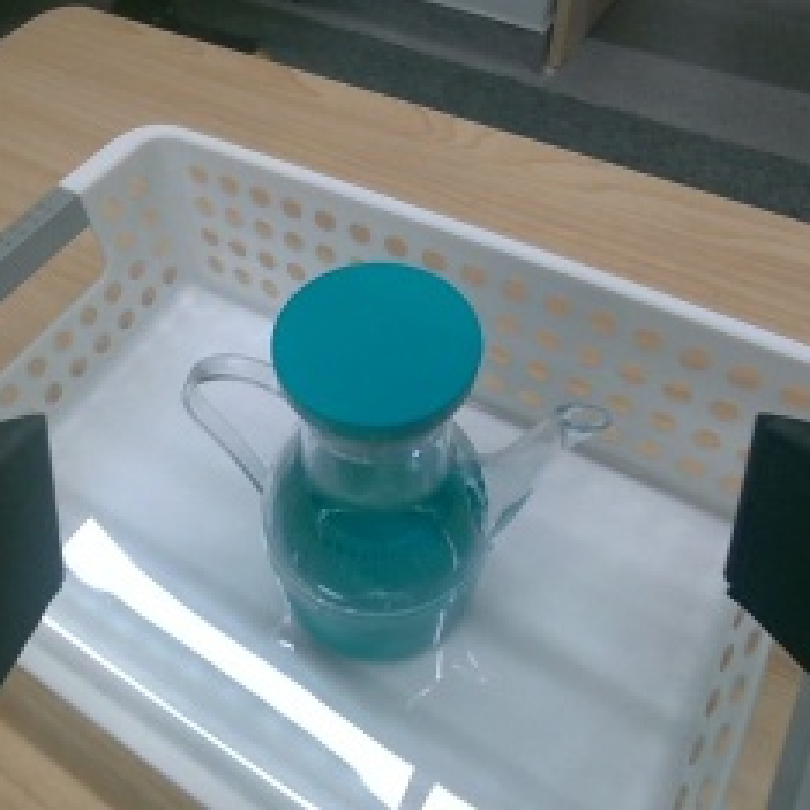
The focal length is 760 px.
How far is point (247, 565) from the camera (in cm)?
25.4
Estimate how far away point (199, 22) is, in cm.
167.4
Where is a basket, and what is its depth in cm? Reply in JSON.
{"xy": [576, 707], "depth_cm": 22.0}
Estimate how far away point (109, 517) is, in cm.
26.8
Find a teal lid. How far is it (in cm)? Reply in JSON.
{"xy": [375, 334], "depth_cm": 15.7}
